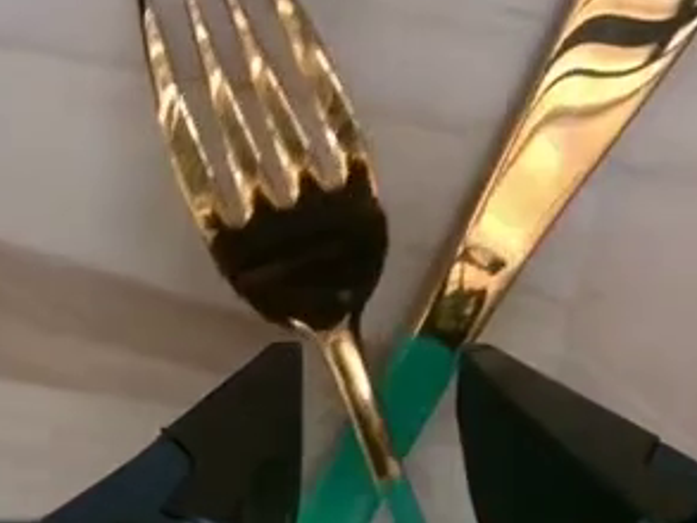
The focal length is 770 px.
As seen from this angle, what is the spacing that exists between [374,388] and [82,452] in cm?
4.5

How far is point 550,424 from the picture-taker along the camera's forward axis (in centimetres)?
8.0

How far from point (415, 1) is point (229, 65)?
0.094 ft

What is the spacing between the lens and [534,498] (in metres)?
0.078

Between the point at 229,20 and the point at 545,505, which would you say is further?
the point at 229,20

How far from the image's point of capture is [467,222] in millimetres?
114

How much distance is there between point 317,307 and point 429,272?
0.80 inches

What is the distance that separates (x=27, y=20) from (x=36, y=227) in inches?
1.14

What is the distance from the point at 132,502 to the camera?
0.203 ft

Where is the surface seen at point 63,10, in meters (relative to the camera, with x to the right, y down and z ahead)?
(-0.040, -0.035, 0.104)

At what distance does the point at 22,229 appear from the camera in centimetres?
10.7

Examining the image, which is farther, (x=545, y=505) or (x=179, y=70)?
(x=179, y=70)

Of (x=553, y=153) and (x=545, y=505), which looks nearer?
(x=545, y=505)

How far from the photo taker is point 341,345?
10.8cm

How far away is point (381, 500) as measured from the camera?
115 mm

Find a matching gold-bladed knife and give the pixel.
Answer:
(600, 58)

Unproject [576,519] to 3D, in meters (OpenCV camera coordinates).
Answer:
(0.020, 0.023, 0.070)

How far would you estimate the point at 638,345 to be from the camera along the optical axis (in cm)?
12.4
